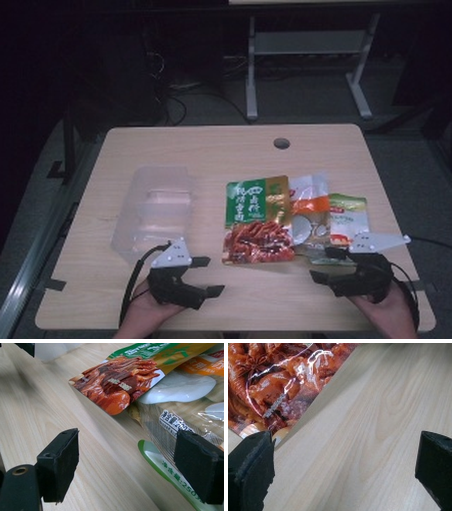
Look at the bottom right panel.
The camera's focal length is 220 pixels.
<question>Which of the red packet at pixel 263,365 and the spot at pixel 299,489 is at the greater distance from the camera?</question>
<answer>the red packet at pixel 263,365</answer>
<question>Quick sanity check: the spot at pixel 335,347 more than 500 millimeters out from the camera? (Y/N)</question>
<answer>N</answer>
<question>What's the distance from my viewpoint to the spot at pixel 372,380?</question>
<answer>~24.4 centimeters</answer>
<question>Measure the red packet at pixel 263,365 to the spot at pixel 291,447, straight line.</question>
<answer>~7.6 centimeters</answer>
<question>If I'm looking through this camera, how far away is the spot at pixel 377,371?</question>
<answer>~25.6 centimeters</answer>
